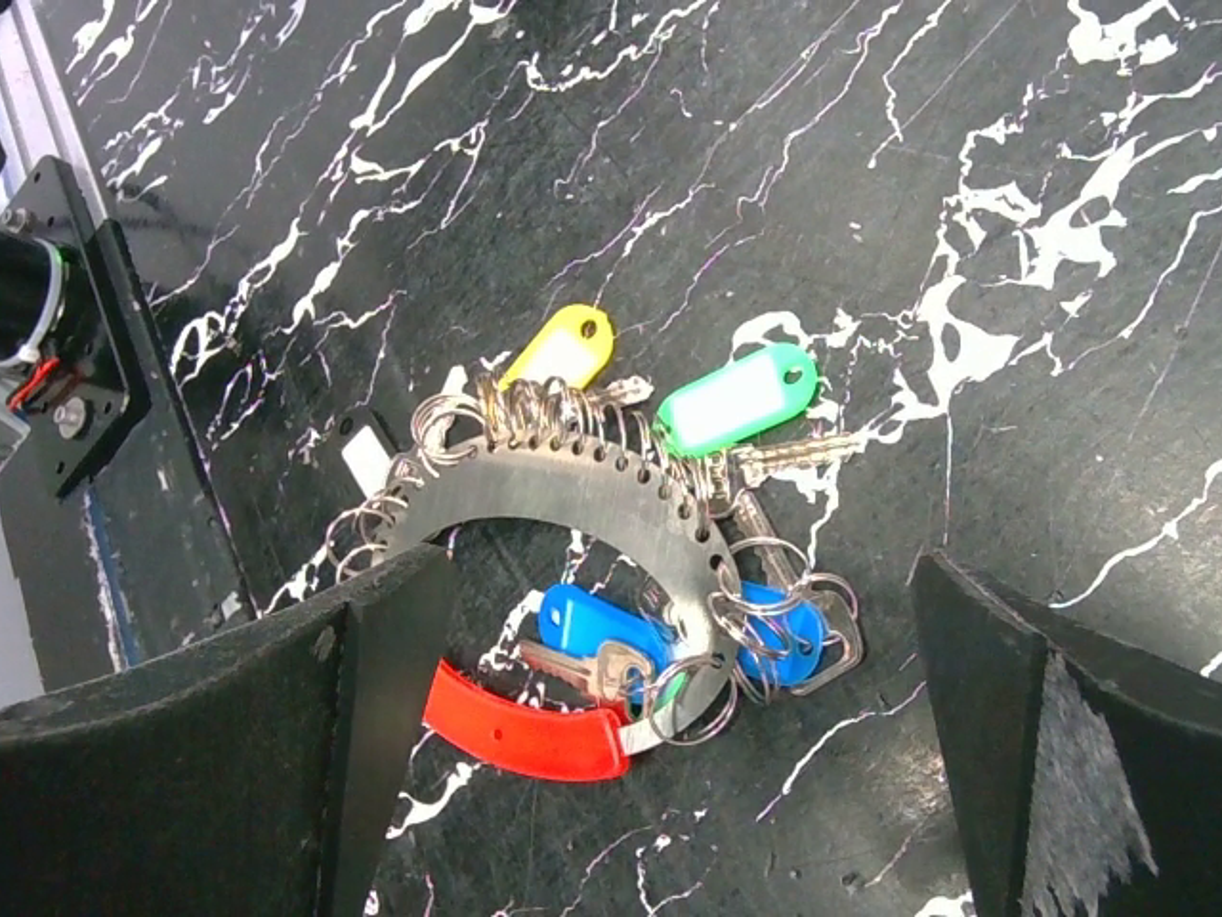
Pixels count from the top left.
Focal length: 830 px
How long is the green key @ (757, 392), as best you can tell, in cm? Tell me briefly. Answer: About 4.4 centimeters.
